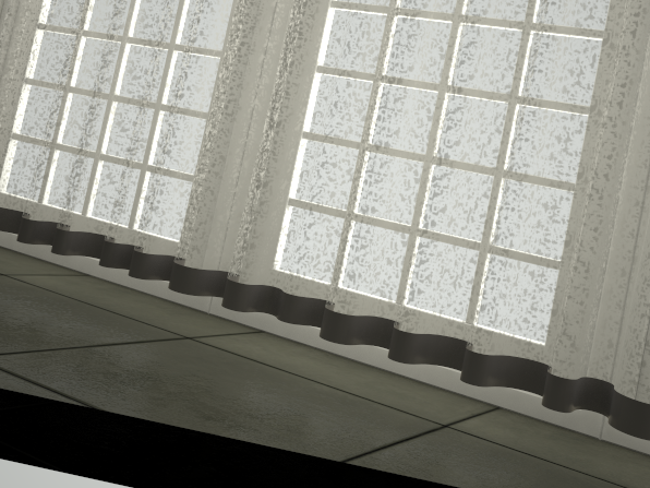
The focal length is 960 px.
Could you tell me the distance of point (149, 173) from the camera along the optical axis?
88.6 inches

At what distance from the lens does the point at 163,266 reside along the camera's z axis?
222 centimetres

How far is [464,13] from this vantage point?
189cm

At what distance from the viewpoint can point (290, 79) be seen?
6.51ft

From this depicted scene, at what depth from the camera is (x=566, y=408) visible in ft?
5.58

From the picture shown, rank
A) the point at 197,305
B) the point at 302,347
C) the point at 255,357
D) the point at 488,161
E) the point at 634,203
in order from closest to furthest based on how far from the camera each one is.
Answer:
the point at 634,203, the point at 488,161, the point at 255,357, the point at 302,347, the point at 197,305

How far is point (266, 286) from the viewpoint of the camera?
2071 mm

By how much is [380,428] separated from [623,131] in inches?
26.3

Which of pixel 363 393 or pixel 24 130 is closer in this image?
pixel 363 393

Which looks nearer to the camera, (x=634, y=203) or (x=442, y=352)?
(x=634, y=203)

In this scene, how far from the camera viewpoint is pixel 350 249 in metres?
1.89

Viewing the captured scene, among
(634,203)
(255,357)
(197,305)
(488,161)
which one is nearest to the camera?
(634,203)

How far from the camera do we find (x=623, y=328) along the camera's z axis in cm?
173

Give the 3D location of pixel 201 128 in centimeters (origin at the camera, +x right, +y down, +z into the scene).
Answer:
(-28, -26, 219)

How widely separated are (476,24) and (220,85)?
23.5 inches

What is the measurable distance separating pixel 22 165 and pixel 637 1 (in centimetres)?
155

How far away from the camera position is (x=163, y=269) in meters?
2.22

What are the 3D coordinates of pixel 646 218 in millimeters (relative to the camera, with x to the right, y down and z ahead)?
(572, -44, 1714)

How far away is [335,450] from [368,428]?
0.58 ft

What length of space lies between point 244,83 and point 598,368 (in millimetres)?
922

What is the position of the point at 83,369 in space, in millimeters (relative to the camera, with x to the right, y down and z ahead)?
(-412, 210, 1717)

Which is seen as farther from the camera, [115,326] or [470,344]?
[115,326]

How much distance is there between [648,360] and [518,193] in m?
0.36
